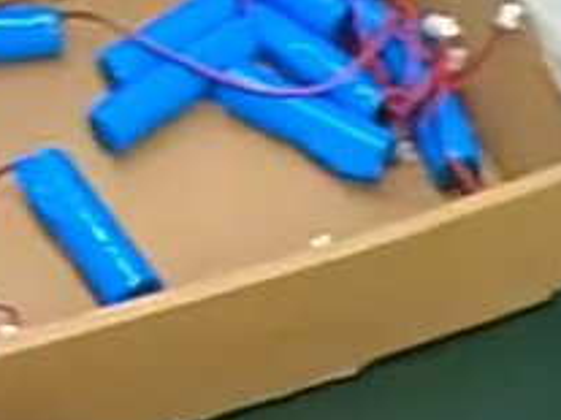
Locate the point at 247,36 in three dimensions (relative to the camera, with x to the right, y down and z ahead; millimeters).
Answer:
(-12, -63, 551)

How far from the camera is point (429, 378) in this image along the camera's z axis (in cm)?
48.1

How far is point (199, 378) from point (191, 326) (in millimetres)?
30

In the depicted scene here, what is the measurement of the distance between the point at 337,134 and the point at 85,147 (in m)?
0.09

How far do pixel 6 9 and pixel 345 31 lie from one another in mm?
122

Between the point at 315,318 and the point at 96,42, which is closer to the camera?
the point at 315,318

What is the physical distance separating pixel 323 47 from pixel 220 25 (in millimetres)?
38

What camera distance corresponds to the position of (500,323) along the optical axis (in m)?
0.48

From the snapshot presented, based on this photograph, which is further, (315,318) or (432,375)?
(432,375)

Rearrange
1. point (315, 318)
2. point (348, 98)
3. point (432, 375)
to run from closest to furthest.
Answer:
point (315, 318) → point (432, 375) → point (348, 98)

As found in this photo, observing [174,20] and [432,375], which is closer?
[432,375]

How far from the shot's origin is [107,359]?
16.71 inches

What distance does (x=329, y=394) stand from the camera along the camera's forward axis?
0.48 m

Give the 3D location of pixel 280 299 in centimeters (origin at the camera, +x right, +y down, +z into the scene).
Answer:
(0.0, 2.4, 42.3)

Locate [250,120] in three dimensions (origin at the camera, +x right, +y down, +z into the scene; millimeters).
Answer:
(-10, -31, 530)

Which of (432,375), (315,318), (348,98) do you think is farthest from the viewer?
(348,98)

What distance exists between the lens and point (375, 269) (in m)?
0.42

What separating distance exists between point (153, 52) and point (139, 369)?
14.7 centimetres

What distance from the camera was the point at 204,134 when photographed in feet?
1.75

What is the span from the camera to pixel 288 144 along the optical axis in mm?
528

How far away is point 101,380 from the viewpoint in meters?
0.43

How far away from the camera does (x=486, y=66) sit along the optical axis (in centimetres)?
51.1

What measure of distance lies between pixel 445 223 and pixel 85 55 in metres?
0.18
